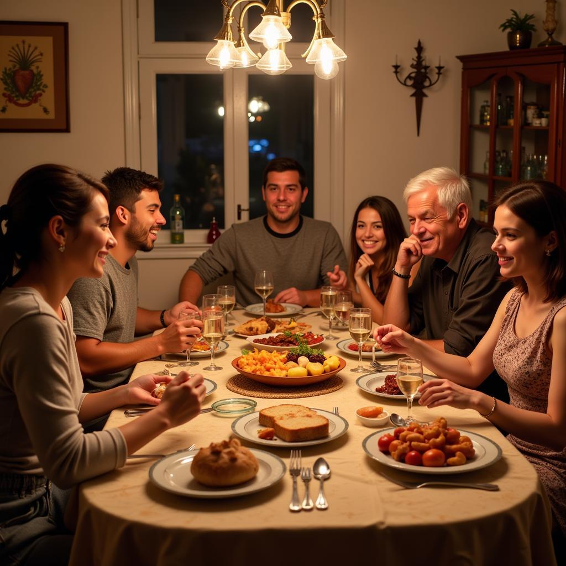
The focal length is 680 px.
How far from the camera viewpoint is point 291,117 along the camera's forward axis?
459cm

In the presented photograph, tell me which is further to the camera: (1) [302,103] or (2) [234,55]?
(1) [302,103]

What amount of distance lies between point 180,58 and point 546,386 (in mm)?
3383

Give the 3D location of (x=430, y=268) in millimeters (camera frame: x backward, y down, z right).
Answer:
(-2914, -63, 633)

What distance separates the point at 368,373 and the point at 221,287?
2.62 feet

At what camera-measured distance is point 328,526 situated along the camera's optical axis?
119 cm

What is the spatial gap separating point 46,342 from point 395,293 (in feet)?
6.05

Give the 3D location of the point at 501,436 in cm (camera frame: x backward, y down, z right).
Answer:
(-162, 37, 52)

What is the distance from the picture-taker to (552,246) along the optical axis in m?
1.89

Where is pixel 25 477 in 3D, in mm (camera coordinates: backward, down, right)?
(-1546, 444, -587)

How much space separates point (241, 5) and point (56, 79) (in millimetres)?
1274

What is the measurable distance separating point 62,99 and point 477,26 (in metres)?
2.72

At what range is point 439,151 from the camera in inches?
180

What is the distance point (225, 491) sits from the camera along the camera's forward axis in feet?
4.27

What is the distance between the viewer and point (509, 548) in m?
1.25

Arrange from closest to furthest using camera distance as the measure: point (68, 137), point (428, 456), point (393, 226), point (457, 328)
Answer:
1. point (428, 456)
2. point (457, 328)
3. point (393, 226)
4. point (68, 137)

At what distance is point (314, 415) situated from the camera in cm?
162

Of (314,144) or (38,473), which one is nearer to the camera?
(38,473)

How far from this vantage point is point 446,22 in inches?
174

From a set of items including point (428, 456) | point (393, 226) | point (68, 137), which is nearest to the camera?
point (428, 456)

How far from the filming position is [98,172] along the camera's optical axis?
172 inches

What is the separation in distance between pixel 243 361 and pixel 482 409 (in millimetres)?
739

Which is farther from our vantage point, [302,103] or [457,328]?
[302,103]
